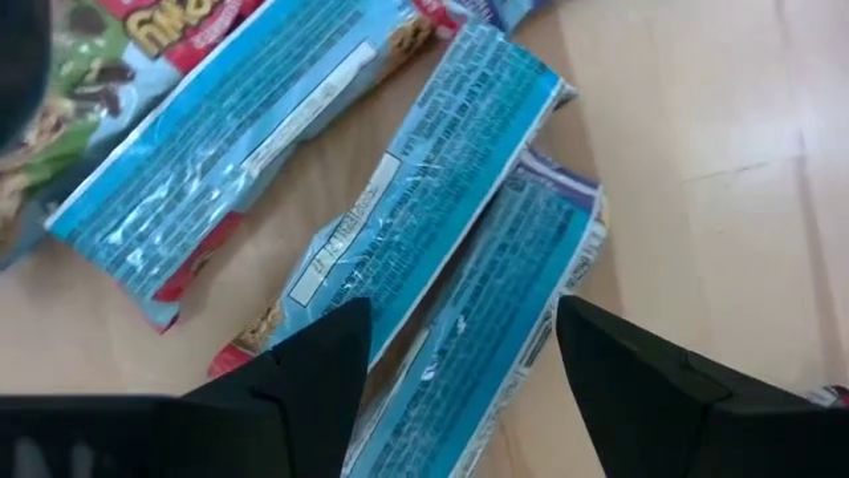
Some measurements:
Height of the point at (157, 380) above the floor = 0.00 m
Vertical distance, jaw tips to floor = 0.02 m
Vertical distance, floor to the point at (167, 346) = 0.00 m
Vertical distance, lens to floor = 0.13 m
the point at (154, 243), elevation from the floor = 0.02 m
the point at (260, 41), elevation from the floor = 0.02 m
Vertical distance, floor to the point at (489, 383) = 0.02 m
